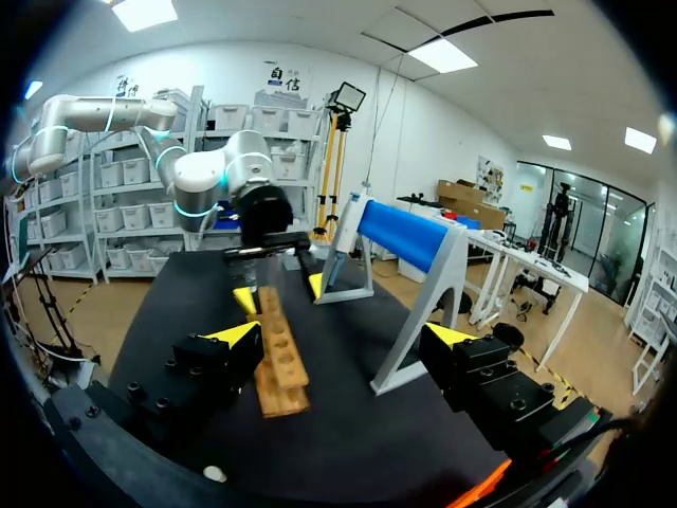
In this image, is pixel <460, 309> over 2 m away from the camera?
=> No.
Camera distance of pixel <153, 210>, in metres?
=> 1.43 m.
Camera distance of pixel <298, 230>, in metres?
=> 2.03 m.
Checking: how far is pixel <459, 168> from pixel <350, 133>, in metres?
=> 2.17 m.
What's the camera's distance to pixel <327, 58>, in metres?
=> 1.96 m.
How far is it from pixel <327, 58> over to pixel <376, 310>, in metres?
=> 2.82 m.
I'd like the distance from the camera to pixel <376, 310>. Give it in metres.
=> 0.54 m.
